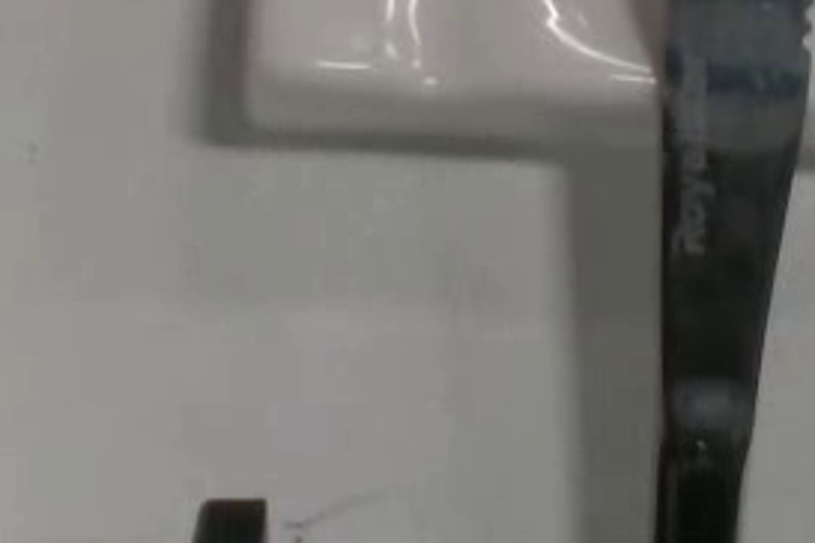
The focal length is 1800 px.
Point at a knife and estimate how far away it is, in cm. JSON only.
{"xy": [732, 201], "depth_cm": 20.8}
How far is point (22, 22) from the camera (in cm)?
21.9
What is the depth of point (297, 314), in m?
0.219
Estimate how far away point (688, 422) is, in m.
0.211
